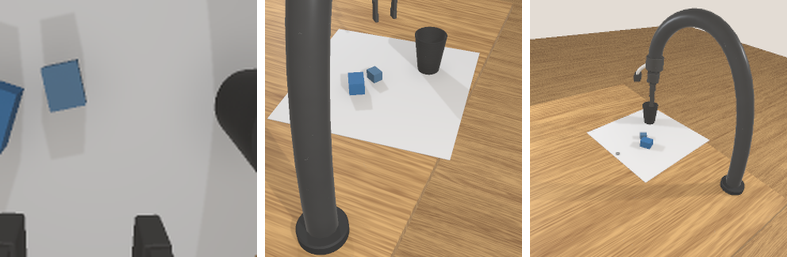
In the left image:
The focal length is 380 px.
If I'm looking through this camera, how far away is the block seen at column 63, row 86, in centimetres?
25.7

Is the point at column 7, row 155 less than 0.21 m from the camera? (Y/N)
N

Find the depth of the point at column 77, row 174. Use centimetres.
29.8

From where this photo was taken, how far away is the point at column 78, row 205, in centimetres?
30.5

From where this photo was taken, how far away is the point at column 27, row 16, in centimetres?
26.6

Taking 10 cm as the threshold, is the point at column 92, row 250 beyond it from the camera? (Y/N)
Y

